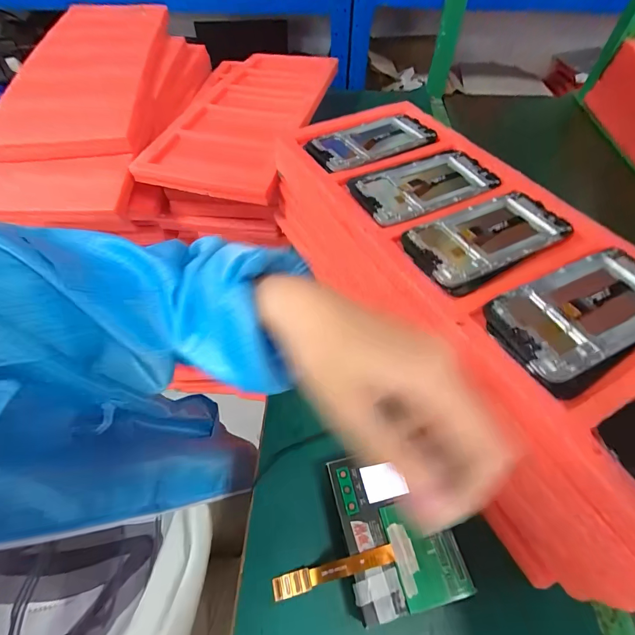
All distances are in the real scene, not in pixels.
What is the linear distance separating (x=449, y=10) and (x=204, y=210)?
2.392 ft

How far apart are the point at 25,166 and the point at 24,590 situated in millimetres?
567

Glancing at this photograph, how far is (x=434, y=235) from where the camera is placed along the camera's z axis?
31.3cm

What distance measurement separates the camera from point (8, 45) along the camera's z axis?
4.864 ft

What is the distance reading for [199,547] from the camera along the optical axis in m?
0.416

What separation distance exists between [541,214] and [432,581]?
0.351m

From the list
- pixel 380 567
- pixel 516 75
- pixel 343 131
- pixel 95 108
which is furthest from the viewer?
pixel 516 75

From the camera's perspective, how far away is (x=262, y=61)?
0.776m

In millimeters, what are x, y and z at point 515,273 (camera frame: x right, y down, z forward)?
(172, -38, 284)

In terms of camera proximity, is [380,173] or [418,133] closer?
[380,173]

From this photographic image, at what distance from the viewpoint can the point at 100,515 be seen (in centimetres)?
25.9

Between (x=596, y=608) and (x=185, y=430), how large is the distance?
1.529 ft

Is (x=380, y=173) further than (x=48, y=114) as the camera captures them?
No

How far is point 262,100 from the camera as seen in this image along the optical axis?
2.162ft

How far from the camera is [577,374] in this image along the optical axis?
0.226 m

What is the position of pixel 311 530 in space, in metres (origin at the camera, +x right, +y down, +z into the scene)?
(-0.006, 0.206, 0.317)

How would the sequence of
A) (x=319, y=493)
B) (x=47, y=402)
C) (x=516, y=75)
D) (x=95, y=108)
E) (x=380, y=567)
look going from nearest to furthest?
(x=47, y=402) < (x=380, y=567) < (x=319, y=493) < (x=95, y=108) < (x=516, y=75)

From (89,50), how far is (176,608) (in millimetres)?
987

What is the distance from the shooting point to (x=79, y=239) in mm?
284

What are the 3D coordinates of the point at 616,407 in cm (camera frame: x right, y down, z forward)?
(19.7, 5.9, 21.6)

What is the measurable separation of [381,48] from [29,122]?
194.7 centimetres

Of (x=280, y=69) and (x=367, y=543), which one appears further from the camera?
(x=280, y=69)

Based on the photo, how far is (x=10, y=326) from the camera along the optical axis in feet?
0.663
